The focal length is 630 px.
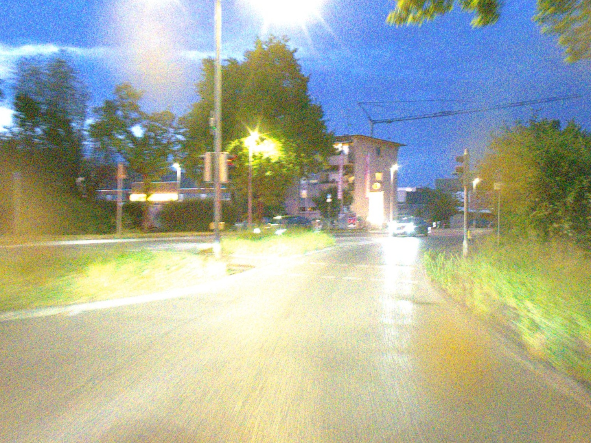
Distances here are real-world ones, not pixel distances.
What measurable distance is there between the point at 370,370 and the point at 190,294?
5643 millimetres

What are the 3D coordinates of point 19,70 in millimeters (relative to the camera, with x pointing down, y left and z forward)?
(-8628, 16535, 37806)

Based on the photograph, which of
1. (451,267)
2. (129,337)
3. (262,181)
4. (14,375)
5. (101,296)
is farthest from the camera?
(262,181)

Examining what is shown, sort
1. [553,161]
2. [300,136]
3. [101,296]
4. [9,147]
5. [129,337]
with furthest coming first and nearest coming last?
[300,136]
[9,147]
[553,161]
[101,296]
[129,337]

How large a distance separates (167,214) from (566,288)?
127 ft

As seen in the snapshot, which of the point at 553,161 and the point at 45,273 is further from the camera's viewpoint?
the point at 553,161

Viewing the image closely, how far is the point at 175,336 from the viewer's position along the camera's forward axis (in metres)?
7.66

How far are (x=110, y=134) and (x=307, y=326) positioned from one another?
82.2ft

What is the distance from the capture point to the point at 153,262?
1298 cm

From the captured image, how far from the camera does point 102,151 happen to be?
38.7 meters

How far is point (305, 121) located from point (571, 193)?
83.5ft

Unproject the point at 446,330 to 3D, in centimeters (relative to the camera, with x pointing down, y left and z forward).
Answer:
(140, -204, 859)

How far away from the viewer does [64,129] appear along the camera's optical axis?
37.5m

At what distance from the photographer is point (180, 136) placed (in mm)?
35771

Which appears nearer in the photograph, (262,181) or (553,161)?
(553,161)

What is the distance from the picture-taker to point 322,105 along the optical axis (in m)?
41.3

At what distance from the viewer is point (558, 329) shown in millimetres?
6275

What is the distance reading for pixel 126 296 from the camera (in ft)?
34.0

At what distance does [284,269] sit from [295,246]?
5794 millimetres

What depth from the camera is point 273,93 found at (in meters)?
40.5

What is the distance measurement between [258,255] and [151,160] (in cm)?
1500

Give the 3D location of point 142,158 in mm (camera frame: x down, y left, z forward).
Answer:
(-3130, 7948, 32905)
